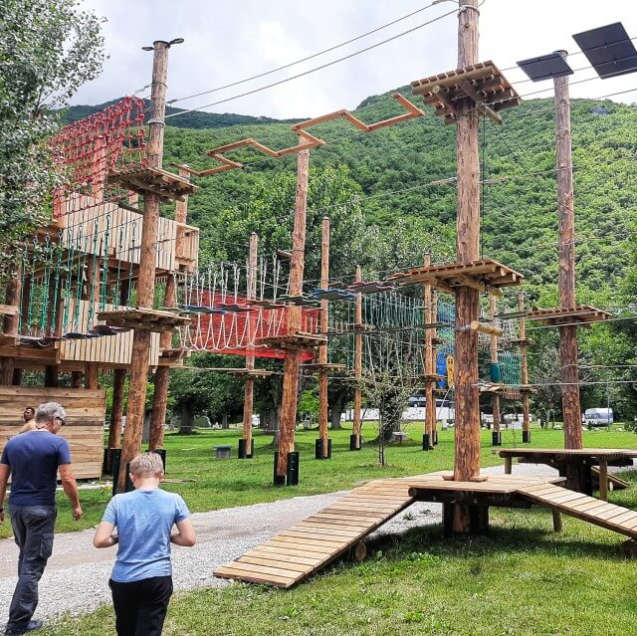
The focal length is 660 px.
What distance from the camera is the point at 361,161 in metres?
60.9

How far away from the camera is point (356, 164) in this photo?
60062 millimetres

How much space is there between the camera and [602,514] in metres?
7.30

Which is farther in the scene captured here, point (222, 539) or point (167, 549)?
point (222, 539)

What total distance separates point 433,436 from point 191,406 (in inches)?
993

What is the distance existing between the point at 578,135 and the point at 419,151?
16.5 metres

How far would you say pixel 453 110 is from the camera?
350 inches

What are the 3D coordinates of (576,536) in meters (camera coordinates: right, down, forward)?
(3.27, 2.77, 8.31)

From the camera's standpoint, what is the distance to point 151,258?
11508 mm

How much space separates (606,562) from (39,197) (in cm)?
884

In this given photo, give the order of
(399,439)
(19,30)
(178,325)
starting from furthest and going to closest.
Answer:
(399,439) > (178,325) > (19,30)

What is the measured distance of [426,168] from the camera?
58.7m

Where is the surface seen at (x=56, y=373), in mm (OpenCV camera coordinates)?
(-6830, 1452, 17109)

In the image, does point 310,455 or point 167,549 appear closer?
point 167,549

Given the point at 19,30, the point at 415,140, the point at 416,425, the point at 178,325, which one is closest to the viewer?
the point at 19,30

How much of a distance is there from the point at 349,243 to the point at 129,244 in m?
17.0

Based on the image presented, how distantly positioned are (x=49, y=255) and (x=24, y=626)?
9.81 m

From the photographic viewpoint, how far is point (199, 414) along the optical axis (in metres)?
55.8

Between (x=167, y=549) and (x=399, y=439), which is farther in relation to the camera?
(x=399, y=439)

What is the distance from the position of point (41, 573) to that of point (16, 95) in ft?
24.3

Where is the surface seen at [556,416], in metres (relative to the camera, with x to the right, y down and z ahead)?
(18.44, 7.62, 50.81)

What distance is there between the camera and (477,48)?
347 inches

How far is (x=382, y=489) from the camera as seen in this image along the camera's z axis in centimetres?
847
